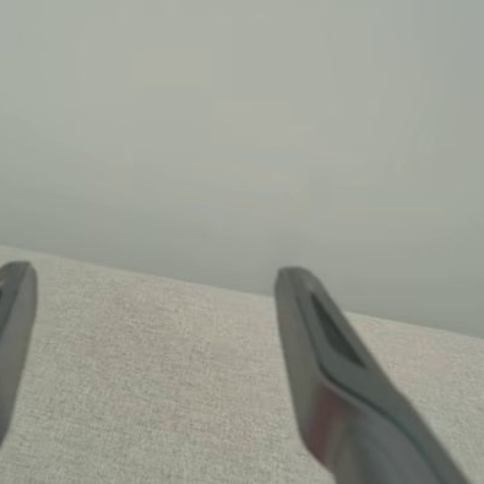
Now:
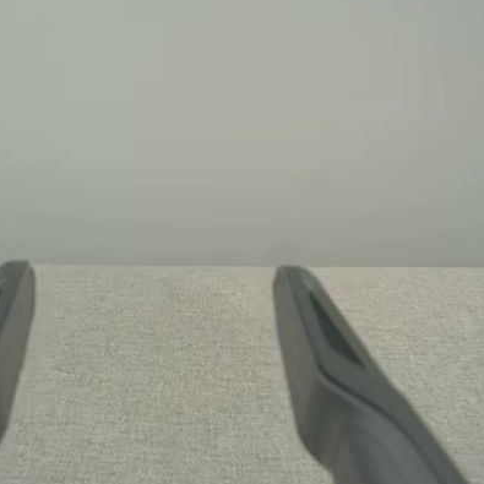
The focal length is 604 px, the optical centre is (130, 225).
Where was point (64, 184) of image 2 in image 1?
[39, 167]
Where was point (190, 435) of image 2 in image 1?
[106, 441]
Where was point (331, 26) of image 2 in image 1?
[319, 68]
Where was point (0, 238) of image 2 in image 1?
out of view
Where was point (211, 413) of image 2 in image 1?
[129, 424]
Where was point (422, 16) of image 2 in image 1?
[405, 77]
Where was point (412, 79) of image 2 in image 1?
[385, 133]
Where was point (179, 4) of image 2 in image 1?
[180, 18]
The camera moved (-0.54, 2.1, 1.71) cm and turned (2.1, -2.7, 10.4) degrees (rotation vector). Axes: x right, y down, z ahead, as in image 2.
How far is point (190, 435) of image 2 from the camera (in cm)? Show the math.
In image 1: (106, 441)
Lens distortion: small
Corrected for the turn = (106, 441) rotated by (-2.1, 2.7, -10.4) degrees = (176, 465)
Shift in y = 465 − 435 = 30 px
Pixels from centre = 465 − 225 = 240 px
Depth = (focal length × move down − pixels from centre × move ahead) / shift = (604 × 2.1 − 240 × 1.71) / 30 = (1268.4 − 410.4) / 30 = 858 / 30 = 28.6 cm
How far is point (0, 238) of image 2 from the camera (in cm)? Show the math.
In image 1: out of view, so can't triangulate
Estimated depth ≈ 69.2 cm
